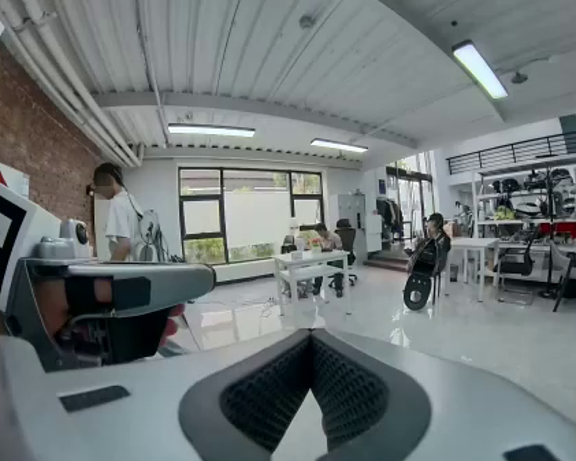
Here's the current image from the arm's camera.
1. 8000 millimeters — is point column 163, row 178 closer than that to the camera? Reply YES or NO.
YES
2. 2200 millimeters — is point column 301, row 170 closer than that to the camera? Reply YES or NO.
NO
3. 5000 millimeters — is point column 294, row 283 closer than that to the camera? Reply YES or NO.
YES
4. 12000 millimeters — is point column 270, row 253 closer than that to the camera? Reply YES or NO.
YES
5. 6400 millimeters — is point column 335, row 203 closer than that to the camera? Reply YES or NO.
YES
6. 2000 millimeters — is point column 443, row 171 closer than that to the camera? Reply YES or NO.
NO
